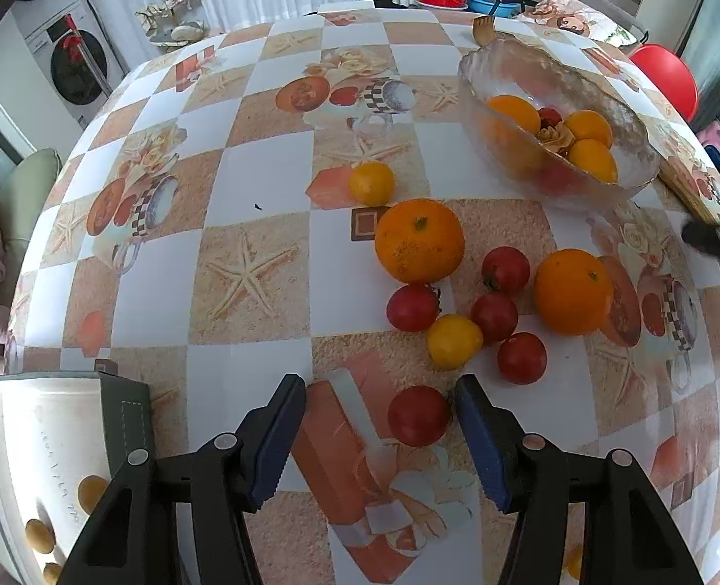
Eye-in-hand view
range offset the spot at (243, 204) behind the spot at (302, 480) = 0.052 m
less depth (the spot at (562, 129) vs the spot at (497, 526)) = the spot at (497, 526)
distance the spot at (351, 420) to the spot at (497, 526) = 0.081 m
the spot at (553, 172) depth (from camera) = 0.112 m
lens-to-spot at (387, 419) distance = 0.119 m
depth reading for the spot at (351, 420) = 0.120 m
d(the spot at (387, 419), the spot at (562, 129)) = 0.181 m
